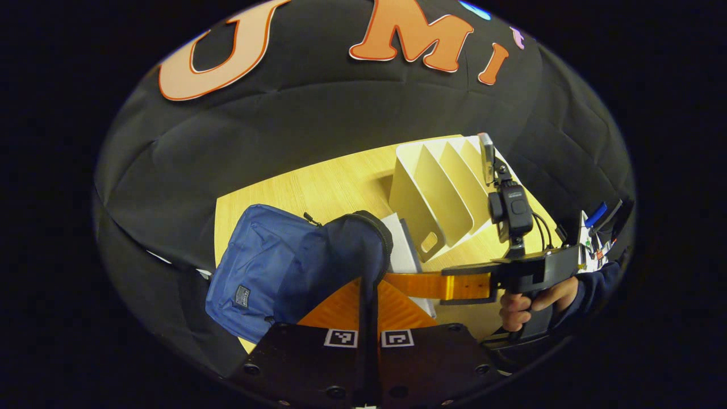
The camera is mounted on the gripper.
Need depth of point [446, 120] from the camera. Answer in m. 0.592
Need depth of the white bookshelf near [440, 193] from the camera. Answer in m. 0.402
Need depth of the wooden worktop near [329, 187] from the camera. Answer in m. 0.545
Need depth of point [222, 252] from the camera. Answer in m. 0.384
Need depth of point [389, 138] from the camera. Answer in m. 0.608
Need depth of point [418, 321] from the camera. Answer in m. 0.076
